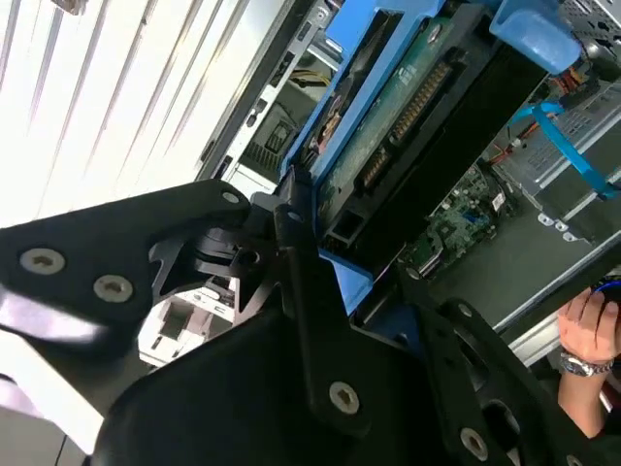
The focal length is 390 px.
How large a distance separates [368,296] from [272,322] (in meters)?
0.055

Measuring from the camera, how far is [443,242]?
51.2 cm

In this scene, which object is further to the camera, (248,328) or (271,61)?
(271,61)

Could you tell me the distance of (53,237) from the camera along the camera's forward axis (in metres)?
0.070

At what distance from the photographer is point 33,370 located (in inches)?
2.43

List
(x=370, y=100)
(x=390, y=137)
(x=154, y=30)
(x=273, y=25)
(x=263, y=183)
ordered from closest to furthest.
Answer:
(x=390, y=137)
(x=370, y=100)
(x=273, y=25)
(x=263, y=183)
(x=154, y=30)

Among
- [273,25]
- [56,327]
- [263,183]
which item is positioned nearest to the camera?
[56,327]

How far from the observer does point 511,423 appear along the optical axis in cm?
9.0

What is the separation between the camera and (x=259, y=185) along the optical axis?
1.088 feet

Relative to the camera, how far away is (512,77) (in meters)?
0.102

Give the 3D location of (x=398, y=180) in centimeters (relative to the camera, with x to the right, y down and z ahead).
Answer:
(2.7, -1.5, 11.7)

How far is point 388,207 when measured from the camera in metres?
0.121

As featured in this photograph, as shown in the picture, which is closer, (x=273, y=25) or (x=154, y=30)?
(x=273, y=25)

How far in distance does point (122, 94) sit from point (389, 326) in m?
0.455

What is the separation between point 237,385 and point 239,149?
0.260 metres

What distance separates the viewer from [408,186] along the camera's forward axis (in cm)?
11.7

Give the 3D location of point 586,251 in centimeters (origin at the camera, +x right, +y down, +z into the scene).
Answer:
(25.6, 1.9, 35.1)

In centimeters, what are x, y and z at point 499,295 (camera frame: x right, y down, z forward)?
(21.3, 7.2, 42.8)

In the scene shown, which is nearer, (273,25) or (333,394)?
(333,394)

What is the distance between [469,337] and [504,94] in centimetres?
6.7

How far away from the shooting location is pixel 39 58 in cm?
42.9

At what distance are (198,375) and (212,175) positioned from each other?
26.6 cm

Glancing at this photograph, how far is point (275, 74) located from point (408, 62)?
0.169 meters
